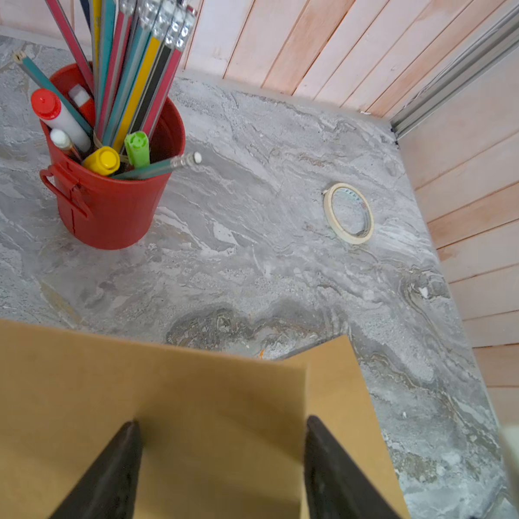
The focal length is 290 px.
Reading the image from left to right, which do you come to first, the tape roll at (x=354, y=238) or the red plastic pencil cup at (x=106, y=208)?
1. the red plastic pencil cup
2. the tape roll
1.
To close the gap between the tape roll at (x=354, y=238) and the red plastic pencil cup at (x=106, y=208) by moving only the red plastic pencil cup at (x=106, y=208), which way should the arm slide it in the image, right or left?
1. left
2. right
2.
